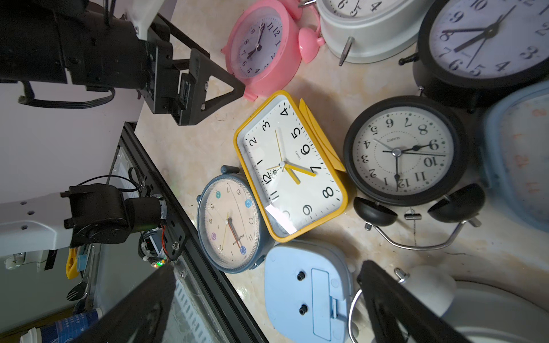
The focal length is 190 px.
Prompt: Is the white round clock near (369,29) positioned to the left or right of the gripper in this frame?
Response: right

Prompt: distance left right from fingers to the yellow rectangular clock near (292,166) in m? A rough figure will do. Just the number. Count left as positive.
Response: -0.03

Prompt: Horizontal and vertical move so the jaws point at the pink twin-bell alarm clock near (267,45) in m? A rough figure will do. Just the number. Use signs: + is left and down.
Response: [0.00, -0.11]

Prompt: Vertically, in the tool's frame, how far is it from the tool tip's line to the white round clock near (369,29) in m? A rough figure will do. Just the number. Count down as positive.
Response: -0.11

Prompt: How far ahead along the tool axis is the pink twin-bell alarm clock near (267,45) from the TCP in m? A rough figure will do. Just the number.
Response: 0.24

Prompt: What is the depth gap between the gripper fingertips and the yellow rectangular clock near (292,166), along the approach direction only in m? A rough figure will do. Just the number.
Response: 0.14

